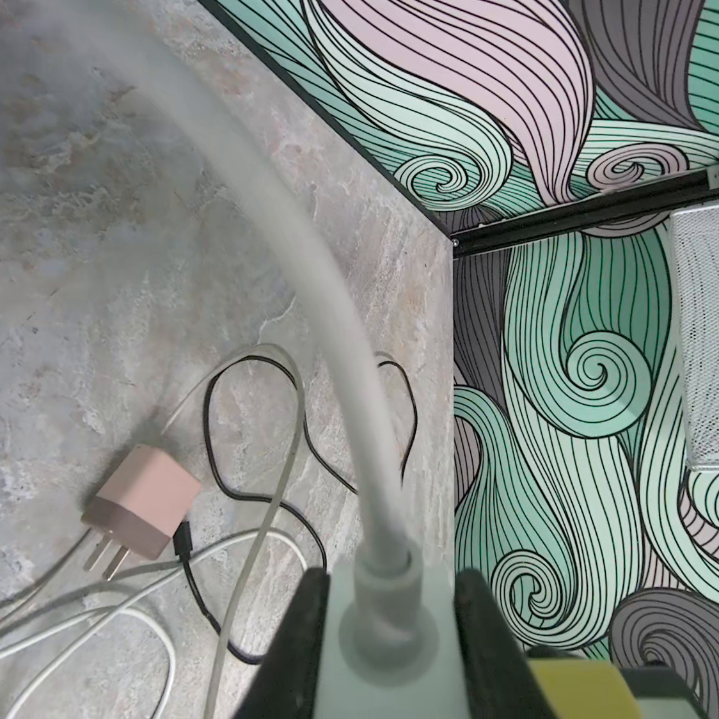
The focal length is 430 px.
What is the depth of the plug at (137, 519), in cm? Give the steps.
Real size ≈ 4.5 cm
Edges: (100, 490), (167, 544)
Apparent size = √((167 - 100)² + (544 - 490)²) = 86 px
Distance from the camera = focal length × real size / apparent size = 430 × 4.5 / 86 = 22.5 cm
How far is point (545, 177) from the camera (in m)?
0.584
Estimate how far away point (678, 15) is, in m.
0.367
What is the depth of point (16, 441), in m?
0.211
